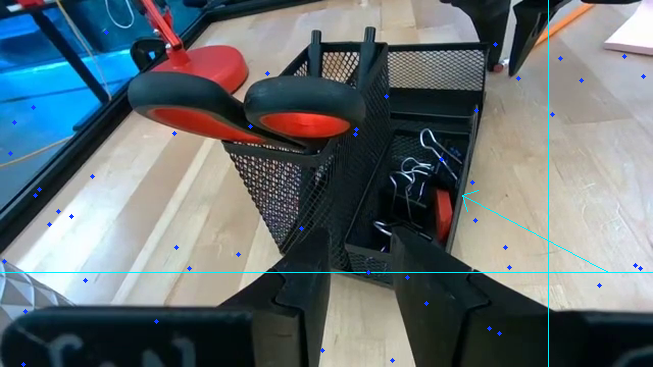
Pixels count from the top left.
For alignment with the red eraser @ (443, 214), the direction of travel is right.
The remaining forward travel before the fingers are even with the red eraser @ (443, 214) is 83 mm.
